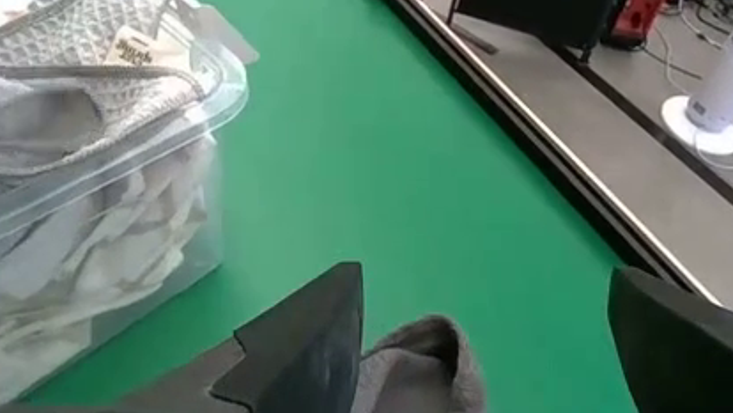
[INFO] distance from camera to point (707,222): 63 inches
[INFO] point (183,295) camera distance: 15 inches
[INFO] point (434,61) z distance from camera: 22 inches
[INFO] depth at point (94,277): 11 inches
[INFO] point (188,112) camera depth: 11 inches
